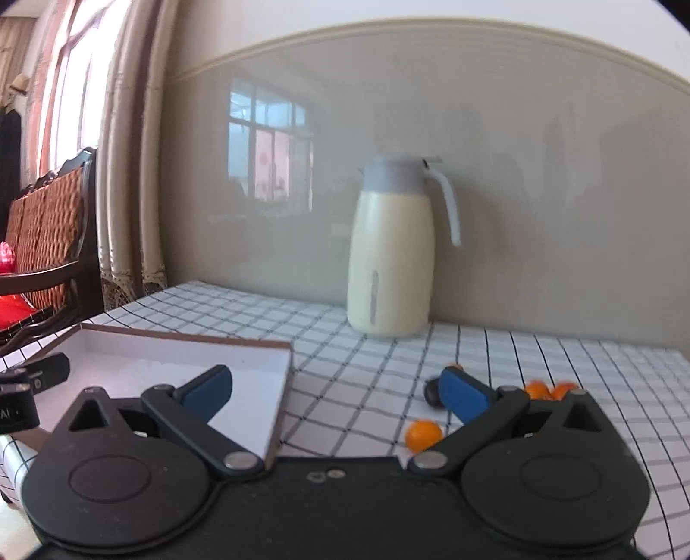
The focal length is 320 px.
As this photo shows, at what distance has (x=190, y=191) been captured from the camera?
2.312 ft

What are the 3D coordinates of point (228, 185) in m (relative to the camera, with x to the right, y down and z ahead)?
(-0.245, -0.242, 0.660)

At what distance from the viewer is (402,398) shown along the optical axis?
0.346 m

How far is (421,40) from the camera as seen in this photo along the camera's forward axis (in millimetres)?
437

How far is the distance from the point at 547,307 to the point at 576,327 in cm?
7.5

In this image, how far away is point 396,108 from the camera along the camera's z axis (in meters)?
0.494

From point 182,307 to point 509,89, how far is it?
0.725m

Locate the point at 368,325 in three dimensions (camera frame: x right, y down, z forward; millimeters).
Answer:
(44, 48, 485)

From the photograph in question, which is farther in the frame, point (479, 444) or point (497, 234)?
point (497, 234)

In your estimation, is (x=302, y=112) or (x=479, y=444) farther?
(x=302, y=112)

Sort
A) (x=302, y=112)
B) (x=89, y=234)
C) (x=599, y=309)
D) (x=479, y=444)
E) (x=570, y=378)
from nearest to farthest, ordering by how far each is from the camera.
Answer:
1. (x=479, y=444)
2. (x=570, y=378)
3. (x=599, y=309)
4. (x=302, y=112)
5. (x=89, y=234)

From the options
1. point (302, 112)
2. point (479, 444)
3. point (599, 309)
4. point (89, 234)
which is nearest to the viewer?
point (479, 444)

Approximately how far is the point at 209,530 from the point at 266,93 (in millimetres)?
717

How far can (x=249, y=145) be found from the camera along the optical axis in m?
0.617

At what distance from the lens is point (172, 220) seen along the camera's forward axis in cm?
75.0

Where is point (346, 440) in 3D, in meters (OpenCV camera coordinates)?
(0.007, 0.138, 0.279)

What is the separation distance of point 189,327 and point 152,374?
152mm

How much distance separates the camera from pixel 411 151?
1.663 feet

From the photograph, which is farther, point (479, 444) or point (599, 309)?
point (599, 309)

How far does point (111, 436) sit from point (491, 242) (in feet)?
1.823

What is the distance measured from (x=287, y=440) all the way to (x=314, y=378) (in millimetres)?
114

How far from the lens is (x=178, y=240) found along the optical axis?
75.6 cm

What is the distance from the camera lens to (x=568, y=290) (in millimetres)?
463
